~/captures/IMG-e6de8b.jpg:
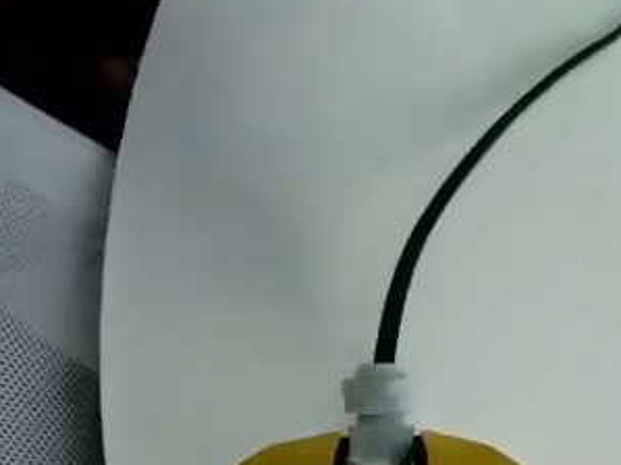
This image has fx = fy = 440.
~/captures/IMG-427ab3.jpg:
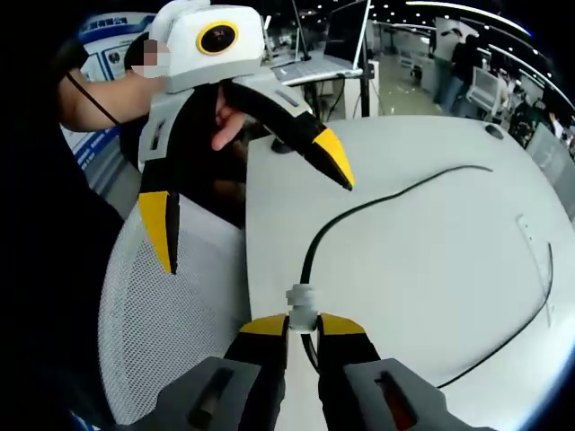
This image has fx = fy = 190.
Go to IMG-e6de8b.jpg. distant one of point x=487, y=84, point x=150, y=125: point x=150, y=125
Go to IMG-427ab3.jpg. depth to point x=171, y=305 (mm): 191
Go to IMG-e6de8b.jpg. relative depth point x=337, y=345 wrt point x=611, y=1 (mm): -62
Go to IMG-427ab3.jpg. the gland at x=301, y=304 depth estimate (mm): 110
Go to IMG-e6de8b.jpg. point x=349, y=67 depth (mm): 241
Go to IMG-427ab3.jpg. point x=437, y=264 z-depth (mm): 219
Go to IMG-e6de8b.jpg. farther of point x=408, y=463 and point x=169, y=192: point x=169, y=192
